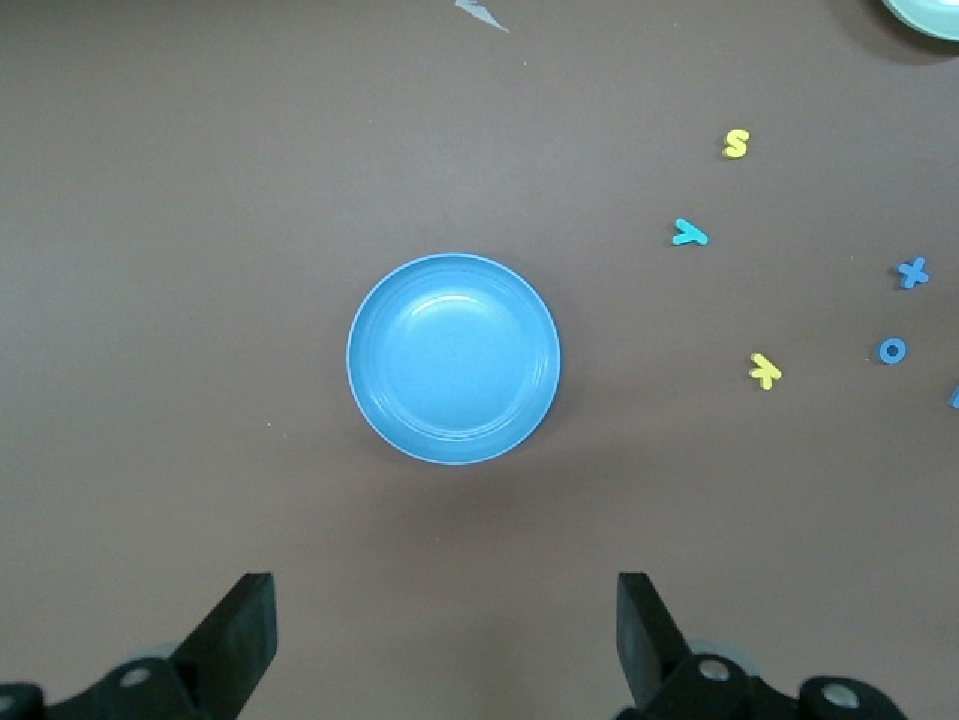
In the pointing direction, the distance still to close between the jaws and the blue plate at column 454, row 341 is 0.392 metres.
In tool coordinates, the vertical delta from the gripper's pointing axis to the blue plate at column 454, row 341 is 0.052 metres up.
